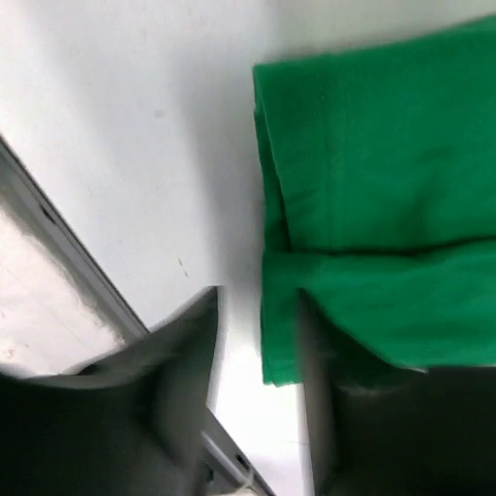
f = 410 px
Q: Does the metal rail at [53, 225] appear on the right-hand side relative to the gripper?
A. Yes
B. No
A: B
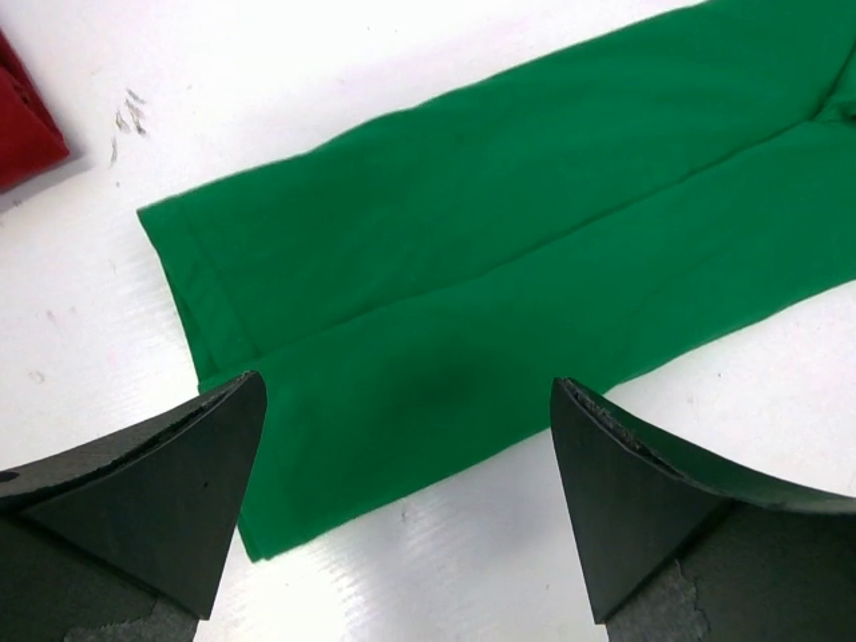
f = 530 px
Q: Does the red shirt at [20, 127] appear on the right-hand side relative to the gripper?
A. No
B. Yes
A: A
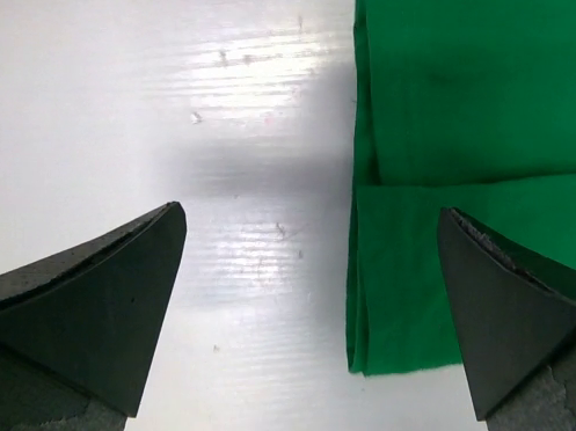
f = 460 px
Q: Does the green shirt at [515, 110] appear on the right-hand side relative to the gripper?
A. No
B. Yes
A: B
